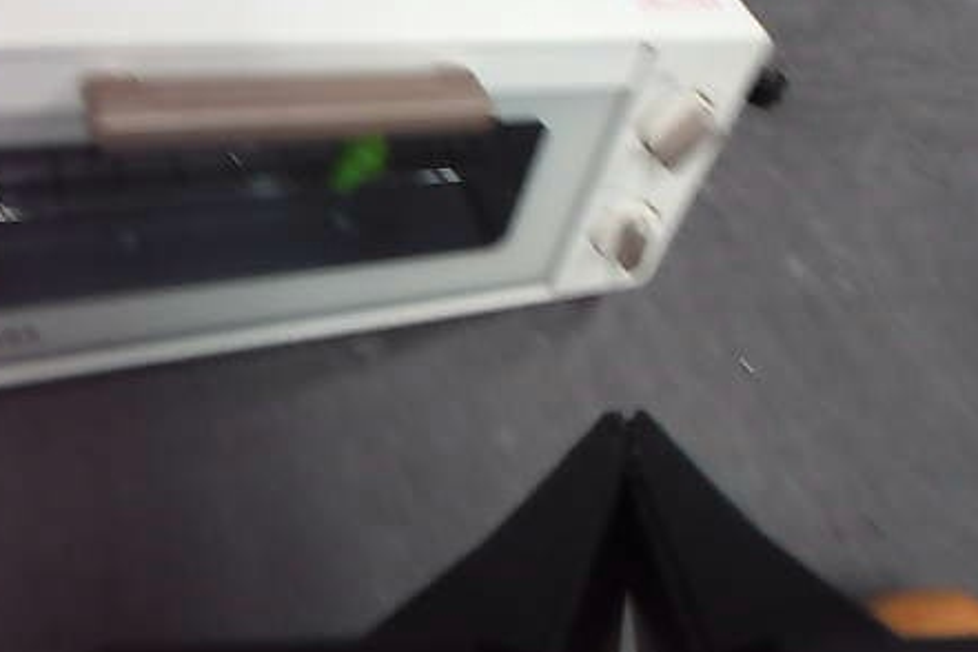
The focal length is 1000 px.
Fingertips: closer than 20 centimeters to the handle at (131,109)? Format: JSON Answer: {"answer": false}
